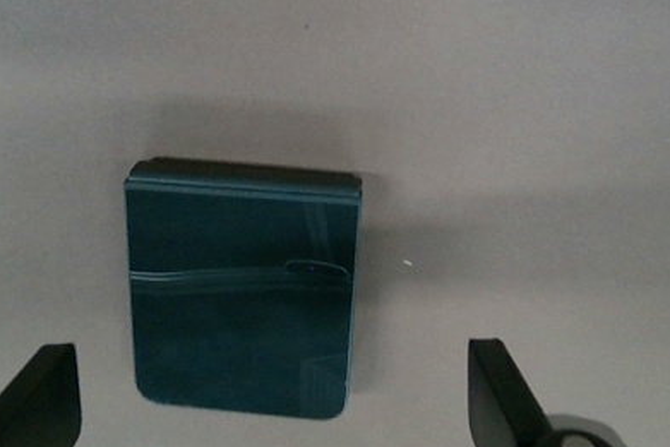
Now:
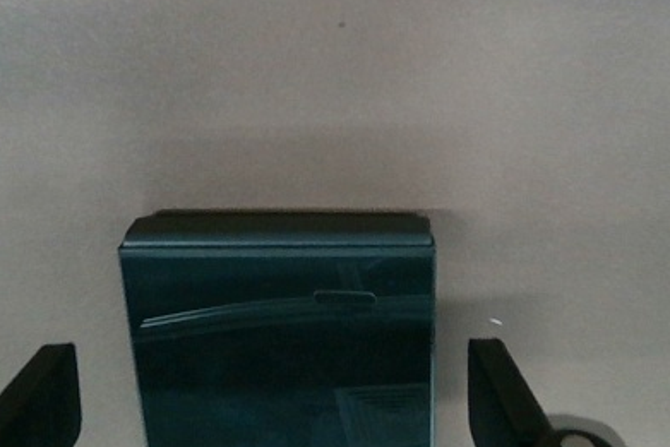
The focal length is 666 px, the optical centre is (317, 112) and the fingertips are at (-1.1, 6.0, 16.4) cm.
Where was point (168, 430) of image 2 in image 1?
[150, 326]
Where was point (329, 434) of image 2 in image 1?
[273, 336]
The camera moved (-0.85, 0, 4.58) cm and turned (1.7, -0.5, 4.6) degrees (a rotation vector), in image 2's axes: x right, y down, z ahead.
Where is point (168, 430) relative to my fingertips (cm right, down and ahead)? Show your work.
In image 1: (150, 326)
Lens distortion: small
Corrected for the turn = (150, 326) rotated by (-1.7, 0.5, -4.6) degrees = (173, 360)
Disparity in y = 360 − 430 = -70 px
Pixels from centre = 360 − 112 = 248 px
Depth = (focal length × move down − pixels from centre × move ahead) ÷ disparity = (666 × 0 − 248 × 4.58) ÷ (-70) = (0 − 1135.84) ÷ (-70) = -1135.84 ÷ (-70) = 16.2 cm
Right of the camera = (x − centre x) × depth ÷ focal length = (168 − 317) × 16.2 ÷ 666 = -3.6 cm
Down from the camera = (y − centre y) × depth ÷ focal length = (430 − 112) × 16.2 ÷ 666 = 7.7 cm
Offset = (right, down, depth) − fingertips = (-3.6, 7.7, 16.2) − (-1.1, 6.0, 16.4) = (-2.5, 1.7, -0.2) cm
Between the fingers? no
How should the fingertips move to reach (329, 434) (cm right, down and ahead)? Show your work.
In image 1: (273, 336)
Lens distortion: small
Corrected for the turn = (273, 336) rotated by (-1.7, 0.5, -4.6) degrees = (297, 361)
Disparity in y = 361 − 434 = -73 px
Pixels from centre = 361 − 112 = 249 px
Depth = (focal length × move down − pixels from centre × move ahead) ÷ disparity = (666 × 0 − 249 × 4.58) ÷ (-73) = (0 − 1140.42) ÷ (-73) = -1140.42 ÷ (-73) = 15.6 cm
Right of the camera = (x − centre x) × depth ÷ focal length = (329 − 317) × 15.6 ÷ 666 = 0.3 cm
Down from the camera = (y − centre y) × depth ÷ focal length = (434 − 112) × 15.6 ÷ 666 = 7.5 cm
Offset = (right, down, depth) − fingertips = (0.3, 7.5, 15.6) − (-1.1, 6.0, 16.4) = (1.4, 1.5, -0.8) cm
Between the fingers? maybe
